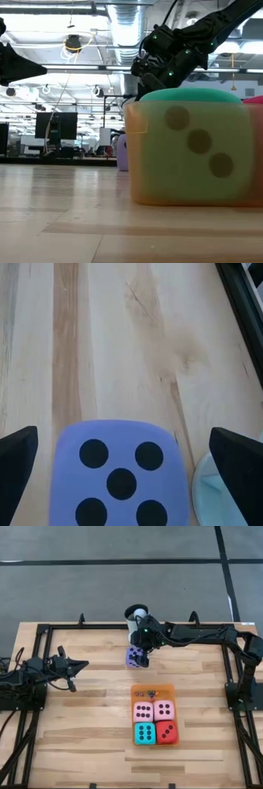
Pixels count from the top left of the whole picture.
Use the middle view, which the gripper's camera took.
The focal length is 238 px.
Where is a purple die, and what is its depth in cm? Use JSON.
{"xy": [120, 475], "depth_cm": 13.6}
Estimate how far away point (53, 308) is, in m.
0.28
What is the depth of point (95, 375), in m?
0.25
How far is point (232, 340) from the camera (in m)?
0.28
